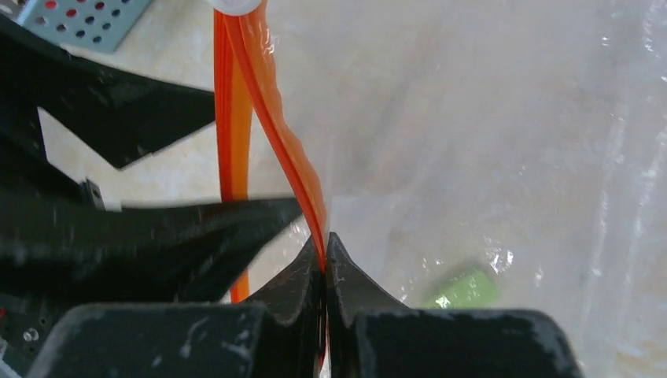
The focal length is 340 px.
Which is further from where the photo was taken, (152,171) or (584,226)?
(152,171)

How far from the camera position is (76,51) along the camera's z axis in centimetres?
32.0

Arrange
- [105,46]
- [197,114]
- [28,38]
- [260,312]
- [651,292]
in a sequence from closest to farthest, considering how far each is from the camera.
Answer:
[260,312] → [28,38] → [197,114] → [651,292] → [105,46]

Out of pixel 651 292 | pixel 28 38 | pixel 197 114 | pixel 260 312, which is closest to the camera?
pixel 260 312

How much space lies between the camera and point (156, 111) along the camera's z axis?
187 millimetres

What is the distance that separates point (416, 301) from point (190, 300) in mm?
192

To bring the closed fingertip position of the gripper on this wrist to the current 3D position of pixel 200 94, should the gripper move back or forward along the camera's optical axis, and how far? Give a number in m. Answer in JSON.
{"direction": "forward", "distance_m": 0.047}

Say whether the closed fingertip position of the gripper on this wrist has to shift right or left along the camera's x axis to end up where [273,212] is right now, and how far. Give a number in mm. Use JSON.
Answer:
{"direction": "left", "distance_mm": 22}

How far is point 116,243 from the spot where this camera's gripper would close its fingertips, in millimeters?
79

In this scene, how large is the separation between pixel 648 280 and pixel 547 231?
0.237 feet

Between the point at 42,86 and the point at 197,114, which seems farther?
the point at 197,114

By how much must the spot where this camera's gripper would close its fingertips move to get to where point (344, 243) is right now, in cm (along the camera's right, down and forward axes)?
(1.3, 2.3, 13.5)

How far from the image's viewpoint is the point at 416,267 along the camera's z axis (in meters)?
0.271

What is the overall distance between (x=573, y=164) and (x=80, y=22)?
15.16 inches

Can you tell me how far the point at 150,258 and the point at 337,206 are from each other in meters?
0.182

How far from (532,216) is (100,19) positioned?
37.0 cm

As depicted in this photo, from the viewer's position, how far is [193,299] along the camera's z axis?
0.136 m

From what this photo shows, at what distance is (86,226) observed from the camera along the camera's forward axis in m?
0.092

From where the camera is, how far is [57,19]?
0.819 feet

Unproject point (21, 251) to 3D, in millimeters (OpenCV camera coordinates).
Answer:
(-74, 14, 80)

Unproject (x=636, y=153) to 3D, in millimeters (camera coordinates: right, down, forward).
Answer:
(205, -25, 228)

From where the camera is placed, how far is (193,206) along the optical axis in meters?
0.121

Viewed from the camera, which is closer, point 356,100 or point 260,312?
point 260,312

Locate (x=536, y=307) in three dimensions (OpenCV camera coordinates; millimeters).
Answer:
(152, 87, 253)

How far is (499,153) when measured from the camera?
248 millimetres

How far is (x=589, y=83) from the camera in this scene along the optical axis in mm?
230

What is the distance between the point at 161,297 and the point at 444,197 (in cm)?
20.4
